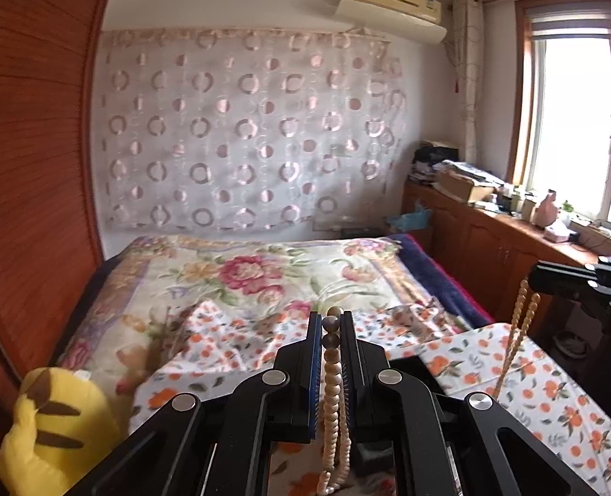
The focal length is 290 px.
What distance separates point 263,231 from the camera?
221.3 cm

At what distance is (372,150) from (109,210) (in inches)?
81.80

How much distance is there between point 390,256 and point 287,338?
78.1cm

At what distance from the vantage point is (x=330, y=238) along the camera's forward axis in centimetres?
234.7

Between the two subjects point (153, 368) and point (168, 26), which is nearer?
point (153, 368)

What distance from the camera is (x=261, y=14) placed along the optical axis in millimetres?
1566

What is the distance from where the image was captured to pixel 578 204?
1.21m

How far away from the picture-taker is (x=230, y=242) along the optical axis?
1452mm

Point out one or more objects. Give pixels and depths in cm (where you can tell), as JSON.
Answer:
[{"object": "wooden wardrobe", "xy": [23, 138]}, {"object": "cluttered wooden cabinet", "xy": [498, 233], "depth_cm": 140.0}, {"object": "orange-print cloth", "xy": [545, 399], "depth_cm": 29.7}, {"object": "yellow plush toy", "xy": [54, 428]}, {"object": "floral blanket", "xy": [256, 276], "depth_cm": 117.7}, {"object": "long pearl necklace", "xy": [333, 399]}]

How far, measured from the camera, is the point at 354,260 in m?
1.34

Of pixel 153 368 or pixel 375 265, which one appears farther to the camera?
pixel 375 265

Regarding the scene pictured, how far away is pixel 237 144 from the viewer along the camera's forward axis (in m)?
1.91

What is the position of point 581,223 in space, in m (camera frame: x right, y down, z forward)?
(1.580, -0.145, 1.114)

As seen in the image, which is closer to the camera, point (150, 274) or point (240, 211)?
point (150, 274)

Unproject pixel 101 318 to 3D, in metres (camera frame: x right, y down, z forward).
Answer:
(-0.632, 0.212, 0.721)

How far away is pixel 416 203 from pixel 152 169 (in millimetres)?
2008

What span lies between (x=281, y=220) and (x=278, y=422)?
2169 mm

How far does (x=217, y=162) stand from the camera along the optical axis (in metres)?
1.93
